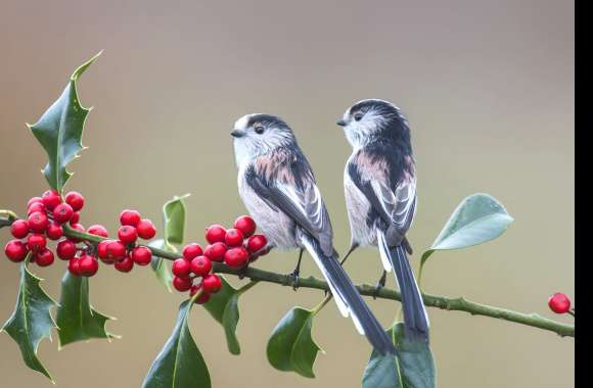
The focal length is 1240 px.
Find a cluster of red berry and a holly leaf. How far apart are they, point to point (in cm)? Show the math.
Cluster of red berry: pixel (70, 247), depth ≈ 61.2 cm
Holly leaf: pixel (62, 131), depth ≈ 62.0 cm
Gap in the image plane ≈ 5.8 cm
Depth gap = 62.0 − 61.2 = 0.8 cm
Distance = √(gap in the image plane² + depth gap²) = √(5.8² + 0.8²) = 5.9 cm
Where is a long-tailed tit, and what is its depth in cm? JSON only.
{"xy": [294, 210], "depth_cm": 58.1}
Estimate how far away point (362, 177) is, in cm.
56.8
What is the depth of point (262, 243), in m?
0.591
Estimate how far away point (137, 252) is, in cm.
59.7
